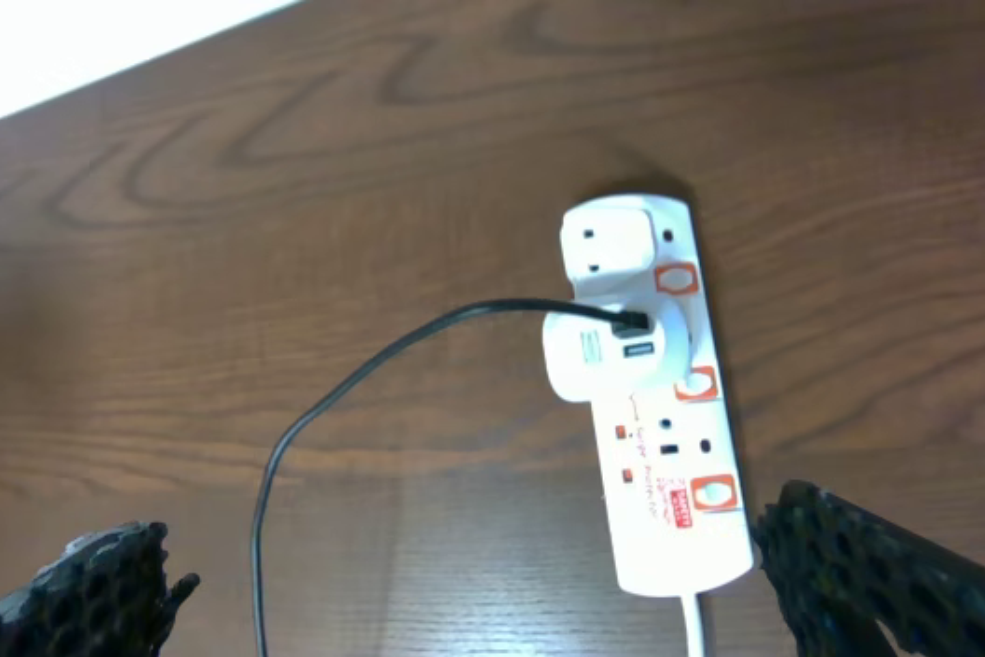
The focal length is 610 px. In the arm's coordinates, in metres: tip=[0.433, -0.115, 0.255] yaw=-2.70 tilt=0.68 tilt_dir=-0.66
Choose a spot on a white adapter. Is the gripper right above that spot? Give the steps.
White adapter: at (644, 372)
Spot straight below the gripper: (601, 470)
Error right in the picture ~ 0.025 m
Error up in the picture ~ 0.048 m
Picture right, in the arm's axes = (cos(yaw), sin(yaw)) = (cos(-2.70), sin(-2.70)) = (-0.904, -0.427)
Picture up, in the arm's axes = (-sin(yaw), cos(yaw)) = (0.427, -0.904)
Move = error right * picture right + error up * picture up = 0.025 * (-0.904, -0.427) + 0.048 * (0.427, -0.904) = (-0.002, -0.054) m
Target = tip + move = (0.433, -0.115) + (-0.002, -0.054) = (0.431, -0.169) m
Distance to move = sqrt((-0.002)**2 + (-0.054)**2) = 0.054 m
Lined up (within 0.02 m)? 0.054 >= 0.02, so no
